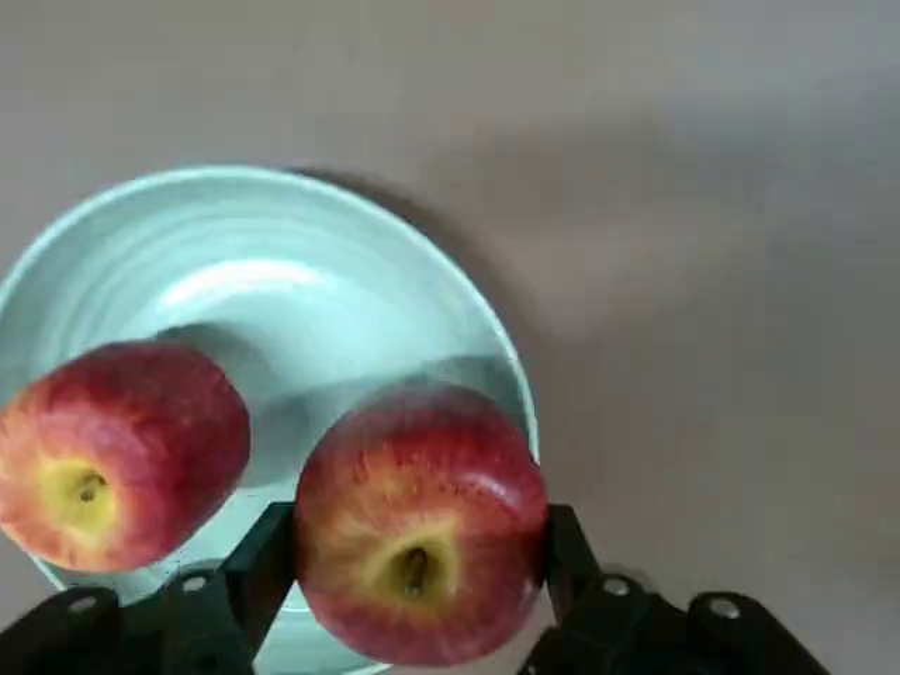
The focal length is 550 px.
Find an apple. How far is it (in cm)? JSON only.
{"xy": [127, 443], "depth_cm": 15.0}
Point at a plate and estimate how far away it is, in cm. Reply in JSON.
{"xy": [324, 301], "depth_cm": 19.3}
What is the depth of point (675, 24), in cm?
17.4
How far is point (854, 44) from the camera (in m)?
0.17
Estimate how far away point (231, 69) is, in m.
0.18
